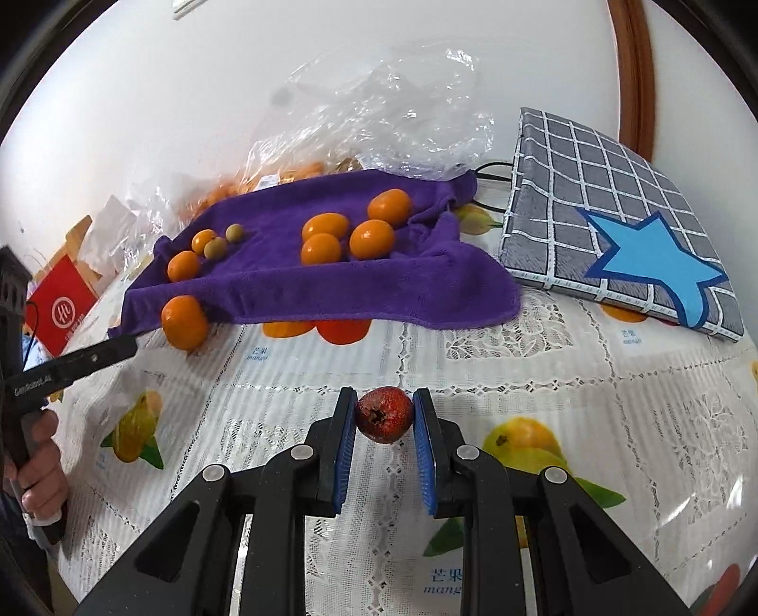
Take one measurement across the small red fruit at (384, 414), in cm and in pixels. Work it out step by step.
Physical span ~ 2.3 cm
Edge pixels: (384, 386), (384, 444)
Span in pixels = 444 - 386 = 58 px
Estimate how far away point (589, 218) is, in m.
0.21
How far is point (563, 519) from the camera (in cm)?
4.7
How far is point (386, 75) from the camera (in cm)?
27.5
